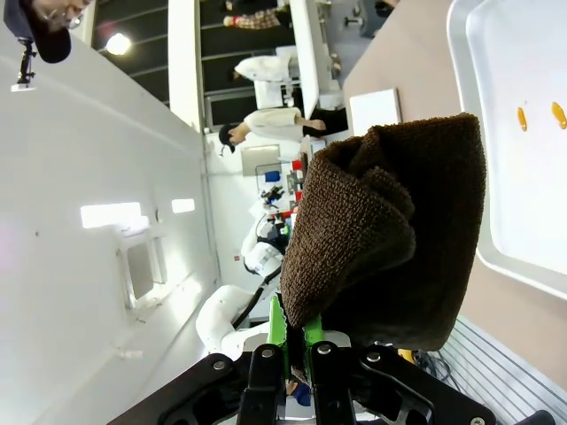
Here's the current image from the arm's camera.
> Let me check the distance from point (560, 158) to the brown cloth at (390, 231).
28.1 cm
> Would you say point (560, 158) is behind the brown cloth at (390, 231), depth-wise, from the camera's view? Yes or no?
yes
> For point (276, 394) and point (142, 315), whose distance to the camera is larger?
point (142, 315)
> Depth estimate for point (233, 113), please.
631.9 cm
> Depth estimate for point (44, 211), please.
170.3 cm
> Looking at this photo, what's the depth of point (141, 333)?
279.4 cm
